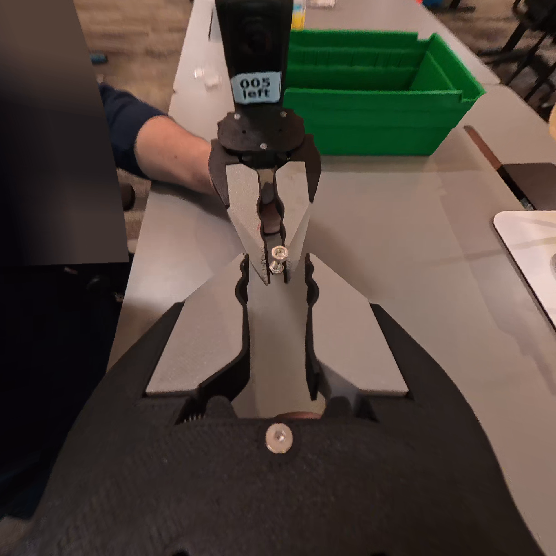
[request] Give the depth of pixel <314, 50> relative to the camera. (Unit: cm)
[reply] 43.1 centimeters.
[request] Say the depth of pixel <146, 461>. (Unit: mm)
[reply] 46 millimeters.
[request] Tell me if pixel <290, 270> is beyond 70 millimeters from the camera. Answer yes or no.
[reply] Yes.
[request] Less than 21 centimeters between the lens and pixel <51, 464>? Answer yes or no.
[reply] No.
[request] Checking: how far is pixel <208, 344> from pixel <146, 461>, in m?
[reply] 0.033 meters.
